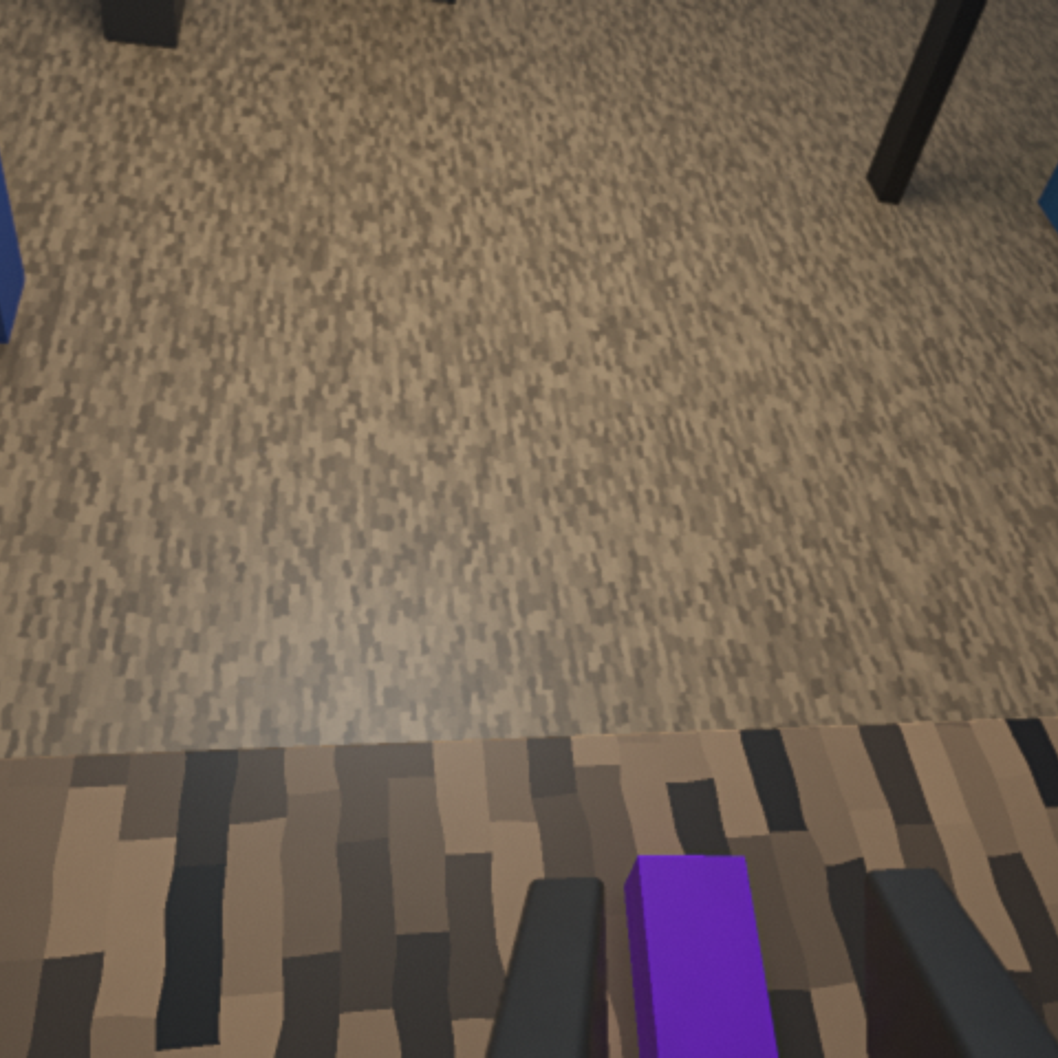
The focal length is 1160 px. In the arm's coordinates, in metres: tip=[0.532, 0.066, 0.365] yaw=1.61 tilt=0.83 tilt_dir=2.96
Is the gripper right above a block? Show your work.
Block: pixel (697, 959)
Going straight down, the gripper lands: below the picture
Offset right in the picture ≈ 0.074 m
Offset up in the picture ≈ 0.117 m
Picture right, in the arm's axes = (cos(yaw), sin(yaw)) = (cos(1.61), sin(1.61)) = (-0.039, 0.999)
Picture up, in the arm's axes = (-sin(yaw), cos(yaw)) = (-0.999, -0.039)
Move = offset right · picture right + offset up · picture up = 0.074 · (-0.039, 0.999) + 0.117 · (-0.999, -0.039) = (-0.120, 0.069) m
Goal = tip + move = (0.532, 0.066) + (-0.120, 0.069) = (0.412, 0.135) m
Length of the move = √((-0.120)² + 0.069²) = 0.138 m
Lined up (within 0.02 m)? 0.138 ≥ 0.02, so no
